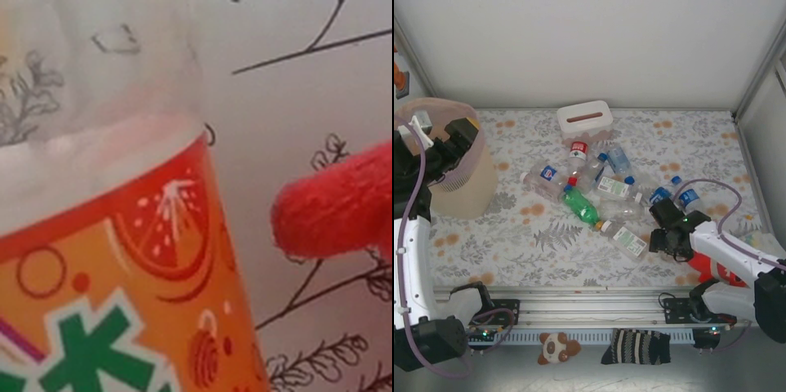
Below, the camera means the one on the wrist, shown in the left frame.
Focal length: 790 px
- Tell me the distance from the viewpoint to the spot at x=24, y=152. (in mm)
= 103
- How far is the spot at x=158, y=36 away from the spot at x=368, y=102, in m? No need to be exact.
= 0.03
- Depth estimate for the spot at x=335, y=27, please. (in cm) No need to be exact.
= 11
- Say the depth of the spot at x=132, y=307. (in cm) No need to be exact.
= 7
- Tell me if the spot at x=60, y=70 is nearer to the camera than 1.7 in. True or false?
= False
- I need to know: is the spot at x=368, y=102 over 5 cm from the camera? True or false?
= True
